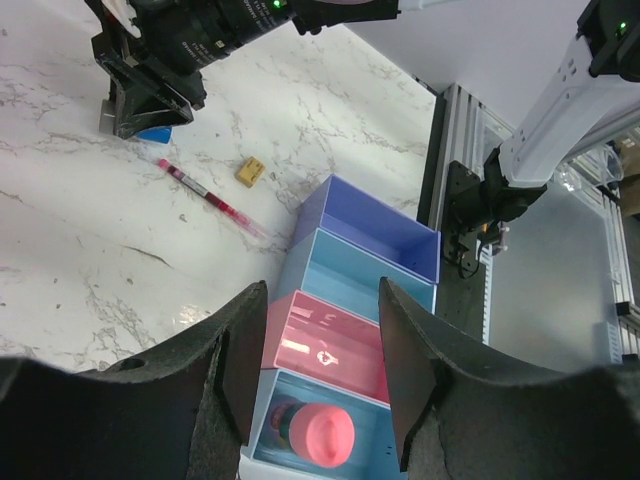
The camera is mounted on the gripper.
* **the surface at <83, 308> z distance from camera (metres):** 0.34
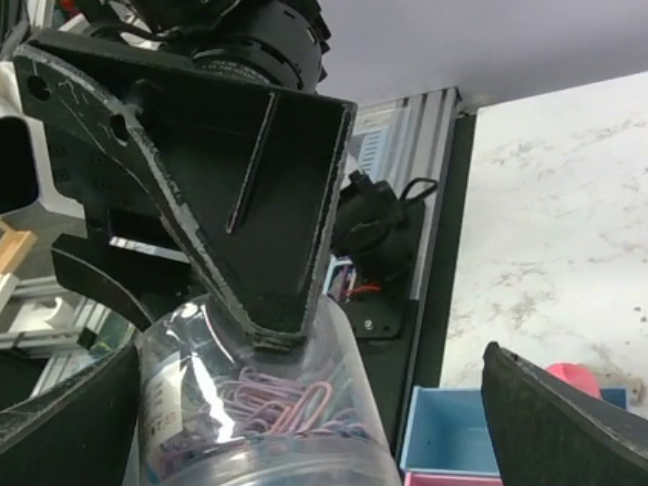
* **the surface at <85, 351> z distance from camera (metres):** 0.88
